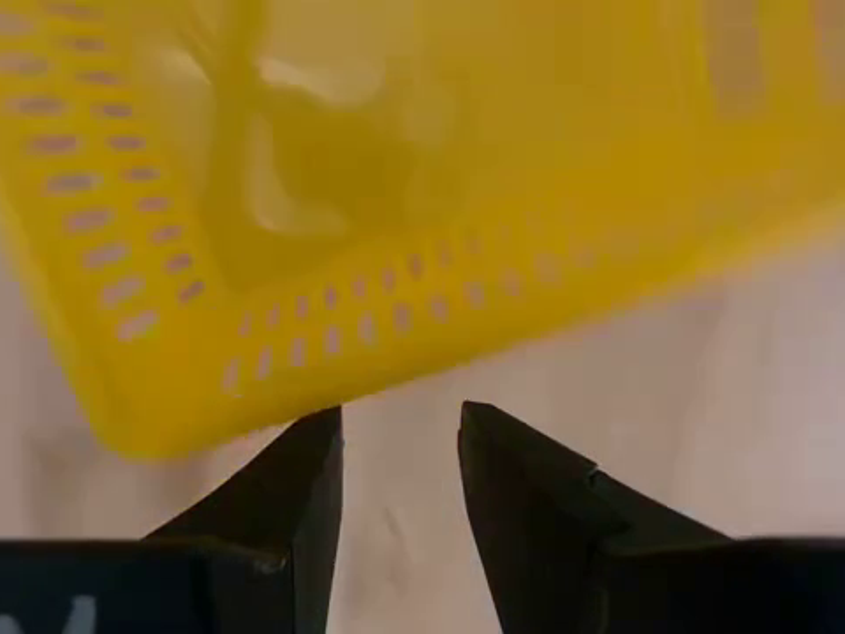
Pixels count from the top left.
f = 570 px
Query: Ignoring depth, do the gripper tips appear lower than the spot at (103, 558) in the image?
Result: No
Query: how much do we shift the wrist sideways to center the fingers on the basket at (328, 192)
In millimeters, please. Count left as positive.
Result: +17
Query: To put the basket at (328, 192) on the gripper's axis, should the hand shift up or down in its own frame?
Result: up
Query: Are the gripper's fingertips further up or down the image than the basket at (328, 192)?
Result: Down
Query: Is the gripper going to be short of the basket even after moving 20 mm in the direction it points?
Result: Yes
